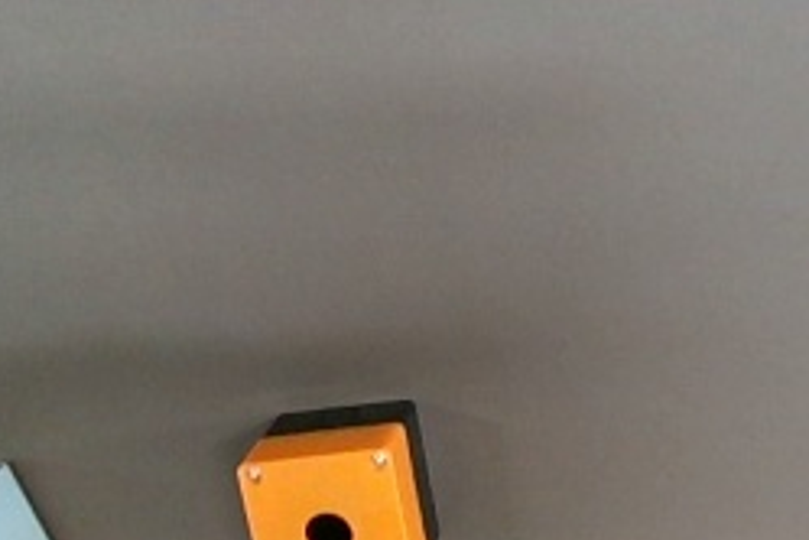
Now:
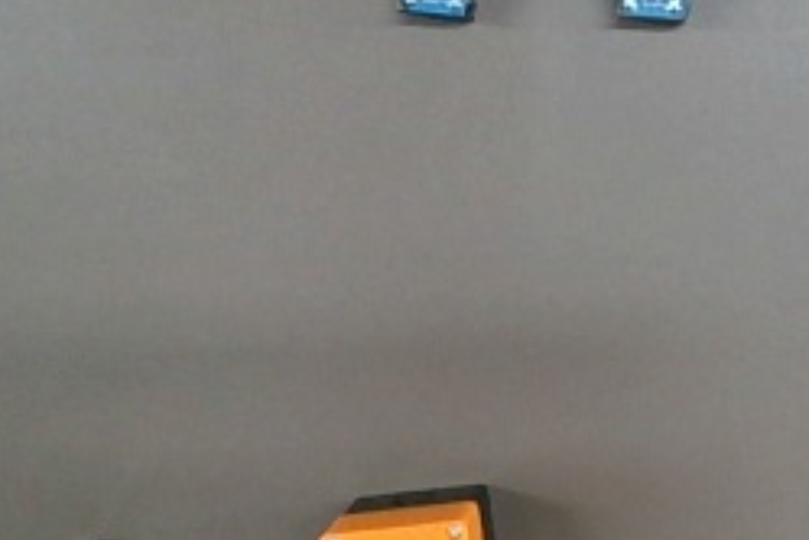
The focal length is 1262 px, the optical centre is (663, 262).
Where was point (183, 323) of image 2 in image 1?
[81, 236]
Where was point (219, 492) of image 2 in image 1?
[131, 411]
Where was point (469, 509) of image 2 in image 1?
[395, 432]
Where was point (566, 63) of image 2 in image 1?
out of view
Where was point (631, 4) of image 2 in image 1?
out of view
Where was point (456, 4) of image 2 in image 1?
out of view
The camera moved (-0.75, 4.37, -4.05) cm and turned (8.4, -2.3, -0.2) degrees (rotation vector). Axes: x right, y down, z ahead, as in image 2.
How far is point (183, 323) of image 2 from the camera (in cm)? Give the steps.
Match in image 1: (81, 236)
Lens distortion: small
With the camera's turn undone = (81, 236) rotated by (-8.4, 2.3, 0.2) degrees = (137, 419)
Shift in y = 419 - 323 = 96 px
Pixels from centre = 419 - 262 = 157 px
Depth = (focal length × move down - pixels from centre × move ahead) / shift = (1262 × 4.37 - 157 × (-4.05)) / 96 = (5514.94 - (-635.85)) / 96 = 6150.79 / 96 = 64.1 cm
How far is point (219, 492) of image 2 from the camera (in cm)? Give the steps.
Match in image 1: (131, 411)
Lens distortion: small
With the camera's turn undone = (131, 411) rotated by (-8.4, 2.3, 0.2) degrees = (175, 597)
Shift in y = 597 - 492 = 105 px
Pixels from centre = 597 - 262 = 335 px
Depth = (focal length × move down - pixels from centre × move ahead) / shift = (1262 × 4.37 - 335 × (-4.05)) / 105 = (5514.94 - (-1356.75)) / 105 = 6871.69 / 105 = 65.4 cm
